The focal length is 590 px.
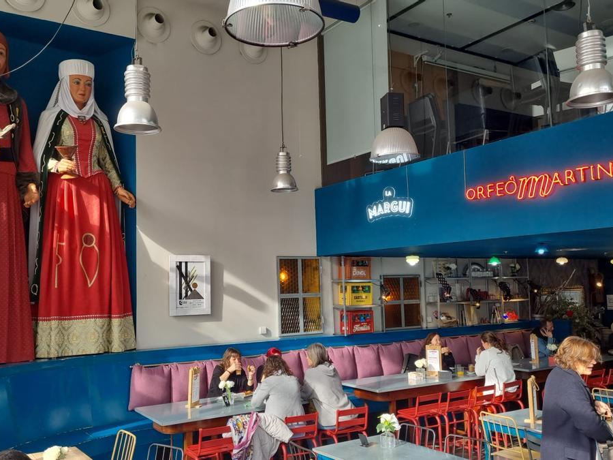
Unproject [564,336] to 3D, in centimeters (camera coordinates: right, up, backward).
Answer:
(517, -213, -1194)

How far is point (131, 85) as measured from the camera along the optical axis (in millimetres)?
4648

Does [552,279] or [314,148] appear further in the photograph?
[552,279]

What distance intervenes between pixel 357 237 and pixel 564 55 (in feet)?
11.2

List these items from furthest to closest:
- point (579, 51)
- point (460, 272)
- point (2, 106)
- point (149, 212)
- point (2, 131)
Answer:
point (460, 272) → point (149, 212) → point (2, 106) → point (2, 131) → point (579, 51)

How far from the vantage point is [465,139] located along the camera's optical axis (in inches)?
266

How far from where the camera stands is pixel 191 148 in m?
7.74

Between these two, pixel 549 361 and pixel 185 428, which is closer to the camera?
pixel 185 428

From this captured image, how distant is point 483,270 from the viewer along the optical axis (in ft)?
36.3

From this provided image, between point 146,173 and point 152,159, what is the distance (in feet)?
0.66

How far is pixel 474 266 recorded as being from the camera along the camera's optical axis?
1094 cm

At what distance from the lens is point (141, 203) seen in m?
7.27

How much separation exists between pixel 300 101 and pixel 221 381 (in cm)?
445

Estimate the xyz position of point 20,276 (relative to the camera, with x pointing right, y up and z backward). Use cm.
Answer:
(-306, -50, -616)

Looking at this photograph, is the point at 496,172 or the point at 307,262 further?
the point at 307,262

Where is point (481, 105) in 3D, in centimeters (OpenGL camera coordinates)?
(197, 141, -668)

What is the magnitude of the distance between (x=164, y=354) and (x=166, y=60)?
3.78m

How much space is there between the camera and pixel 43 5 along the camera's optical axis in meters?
6.53

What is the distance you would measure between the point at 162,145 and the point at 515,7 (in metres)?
4.46

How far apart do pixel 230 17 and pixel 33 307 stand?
200 inches

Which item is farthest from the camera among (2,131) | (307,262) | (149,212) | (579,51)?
(307,262)

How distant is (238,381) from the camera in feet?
22.4

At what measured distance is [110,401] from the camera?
6.56m
